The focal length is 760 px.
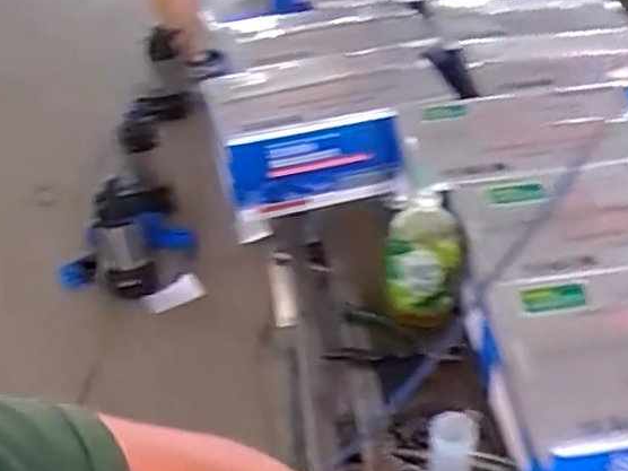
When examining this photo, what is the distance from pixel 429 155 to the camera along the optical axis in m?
1.307

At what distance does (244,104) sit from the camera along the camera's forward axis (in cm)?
135.1

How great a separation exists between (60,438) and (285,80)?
1.104 meters

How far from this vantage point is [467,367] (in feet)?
3.278

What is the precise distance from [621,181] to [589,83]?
324 millimetres

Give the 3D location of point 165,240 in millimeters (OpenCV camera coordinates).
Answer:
(-484, 15, 2544)

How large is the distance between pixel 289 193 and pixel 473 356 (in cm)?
49.7

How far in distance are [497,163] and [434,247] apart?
18.6 cm

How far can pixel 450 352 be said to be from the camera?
3.322ft

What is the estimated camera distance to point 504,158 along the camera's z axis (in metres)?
1.143

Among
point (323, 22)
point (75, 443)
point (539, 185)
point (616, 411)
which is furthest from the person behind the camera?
point (323, 22)

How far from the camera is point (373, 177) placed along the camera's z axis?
1338 mm

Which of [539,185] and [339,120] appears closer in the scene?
[539,185]

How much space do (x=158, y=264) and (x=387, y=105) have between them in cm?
123.9

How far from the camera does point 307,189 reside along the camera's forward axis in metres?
1.349

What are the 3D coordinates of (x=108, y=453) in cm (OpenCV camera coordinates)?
(-8.8, 9.4, 33.5)

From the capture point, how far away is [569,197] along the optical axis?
1024 mm

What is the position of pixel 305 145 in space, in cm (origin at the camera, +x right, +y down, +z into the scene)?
(-1.3, -15.2, 129.0)

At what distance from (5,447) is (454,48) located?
133.0 cm

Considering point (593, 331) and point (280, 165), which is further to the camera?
point (280, 165)

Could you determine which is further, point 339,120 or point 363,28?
point 363,28

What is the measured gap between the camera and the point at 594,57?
4.517 ft

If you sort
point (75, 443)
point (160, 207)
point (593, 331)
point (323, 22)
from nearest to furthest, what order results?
1. point (75, 443)
2. point (593, 331)
3. point (323, 22)
4. point (160, 207)
